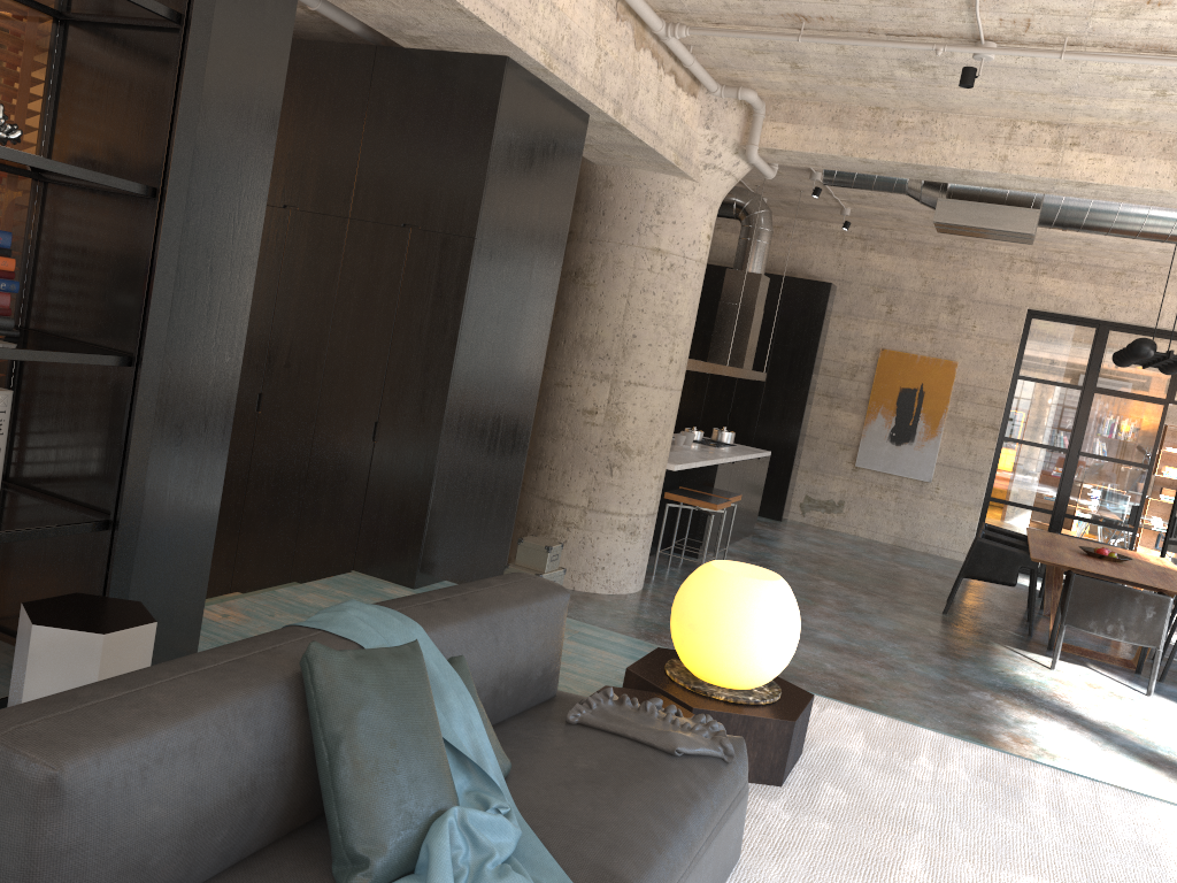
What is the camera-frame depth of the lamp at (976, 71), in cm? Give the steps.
Opposite edges: (986, 52), (960, 87)
Real span across the line of sight ≈ 22.2 cm
Span in pixels = √((986 − 960)² + (87 − 52)²) = 44 px
Focal length ≈ 1020 px
Depth = focal length × real span ÷ span in pixels = 1020 × 22.2 ÷ 44 = 514.6 cm
